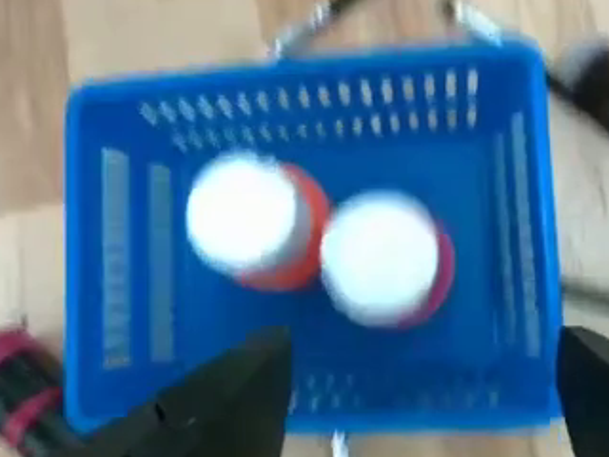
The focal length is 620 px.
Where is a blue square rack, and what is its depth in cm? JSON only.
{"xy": [122, 223], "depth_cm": 22.4}
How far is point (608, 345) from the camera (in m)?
0.10
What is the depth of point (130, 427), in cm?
6.8
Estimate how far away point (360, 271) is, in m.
0.14
